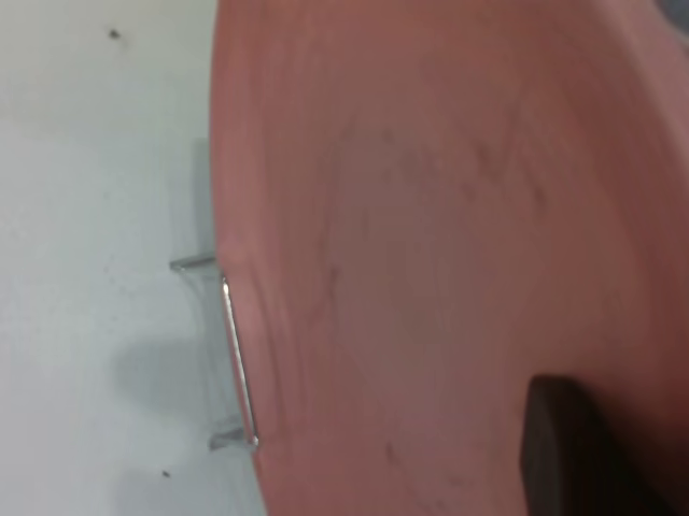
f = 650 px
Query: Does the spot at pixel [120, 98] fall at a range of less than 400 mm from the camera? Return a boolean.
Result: True
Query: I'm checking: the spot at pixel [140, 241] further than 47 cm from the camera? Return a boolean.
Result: False
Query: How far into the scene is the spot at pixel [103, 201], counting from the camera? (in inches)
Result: It's 12 in away.
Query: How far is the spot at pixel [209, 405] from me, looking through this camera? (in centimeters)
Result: The depth is 32 cm.
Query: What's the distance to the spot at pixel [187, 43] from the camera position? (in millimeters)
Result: 336 mm.
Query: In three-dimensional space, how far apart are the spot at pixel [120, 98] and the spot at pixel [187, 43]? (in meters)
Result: About 0.05 m apart.
